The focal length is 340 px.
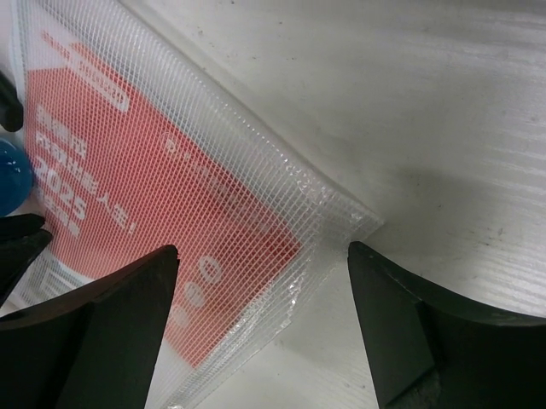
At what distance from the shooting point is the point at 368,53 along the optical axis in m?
0.12

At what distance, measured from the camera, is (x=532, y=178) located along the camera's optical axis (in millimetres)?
112

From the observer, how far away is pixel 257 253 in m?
0.18

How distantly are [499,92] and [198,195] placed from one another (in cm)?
14.3

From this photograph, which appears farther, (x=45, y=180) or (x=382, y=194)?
(x=45, y=180)

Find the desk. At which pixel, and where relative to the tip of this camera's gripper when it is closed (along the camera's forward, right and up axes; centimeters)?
[444, 119], offset (-3.0, 6.5, 5.0)

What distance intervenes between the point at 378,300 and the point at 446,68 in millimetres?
81

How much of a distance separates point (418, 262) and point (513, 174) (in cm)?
4.8

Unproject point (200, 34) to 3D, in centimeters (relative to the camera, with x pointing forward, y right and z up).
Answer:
(15.4, -3.4, 7.9)

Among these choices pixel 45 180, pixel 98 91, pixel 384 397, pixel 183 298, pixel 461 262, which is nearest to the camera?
pixel 384 397

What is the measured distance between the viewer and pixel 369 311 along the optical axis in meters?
0.12

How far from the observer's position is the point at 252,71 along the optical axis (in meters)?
0.15

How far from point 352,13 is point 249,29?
4.4 cm

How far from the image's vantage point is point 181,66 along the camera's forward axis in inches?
6.46

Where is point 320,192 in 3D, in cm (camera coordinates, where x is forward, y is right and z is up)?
(15.1, 2.0, 0.6)

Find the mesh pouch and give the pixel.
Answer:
[163, 170]

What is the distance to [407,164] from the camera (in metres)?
0.13

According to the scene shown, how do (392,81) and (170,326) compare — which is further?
(170,326)

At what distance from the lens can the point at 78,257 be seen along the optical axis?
0.889 feet
